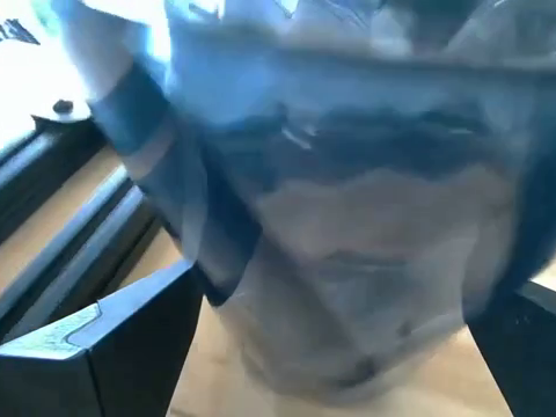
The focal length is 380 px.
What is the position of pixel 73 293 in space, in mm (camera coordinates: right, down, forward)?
(-66, 27, 124)

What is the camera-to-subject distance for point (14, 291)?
123mm

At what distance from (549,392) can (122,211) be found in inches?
5.45

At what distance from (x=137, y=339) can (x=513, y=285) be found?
80 mm

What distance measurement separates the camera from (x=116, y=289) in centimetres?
13.9

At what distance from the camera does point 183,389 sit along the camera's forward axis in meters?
0.118

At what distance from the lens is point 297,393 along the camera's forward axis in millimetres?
113

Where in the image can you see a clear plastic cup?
(348, 232)

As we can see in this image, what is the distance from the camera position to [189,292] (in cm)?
9.6

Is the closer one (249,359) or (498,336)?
(498,336)

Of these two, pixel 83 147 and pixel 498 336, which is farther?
pixel 83 147

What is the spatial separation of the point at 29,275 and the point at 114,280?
0.026 metres

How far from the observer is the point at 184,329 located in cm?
9.5

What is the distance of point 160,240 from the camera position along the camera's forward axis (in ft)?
0.507

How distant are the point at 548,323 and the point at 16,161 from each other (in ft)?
0.625

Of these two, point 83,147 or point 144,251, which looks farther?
point 83,147

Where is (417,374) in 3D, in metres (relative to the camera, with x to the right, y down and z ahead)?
(0.045, 0.054, 0.117)

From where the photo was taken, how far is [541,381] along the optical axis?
7.1cm
